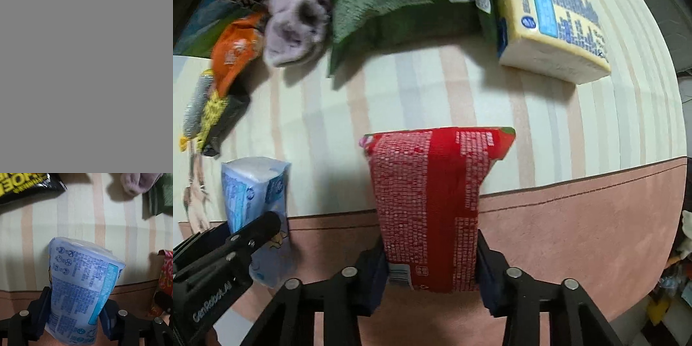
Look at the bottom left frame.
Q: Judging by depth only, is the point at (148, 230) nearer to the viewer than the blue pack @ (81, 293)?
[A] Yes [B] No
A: B
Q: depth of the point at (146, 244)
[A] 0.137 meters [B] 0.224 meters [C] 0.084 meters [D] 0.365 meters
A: A
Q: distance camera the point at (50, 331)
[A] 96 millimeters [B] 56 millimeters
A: A
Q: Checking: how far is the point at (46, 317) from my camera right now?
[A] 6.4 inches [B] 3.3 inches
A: B
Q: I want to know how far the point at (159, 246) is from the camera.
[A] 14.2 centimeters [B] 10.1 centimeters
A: A
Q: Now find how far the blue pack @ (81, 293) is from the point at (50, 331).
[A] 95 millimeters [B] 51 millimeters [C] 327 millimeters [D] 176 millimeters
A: B
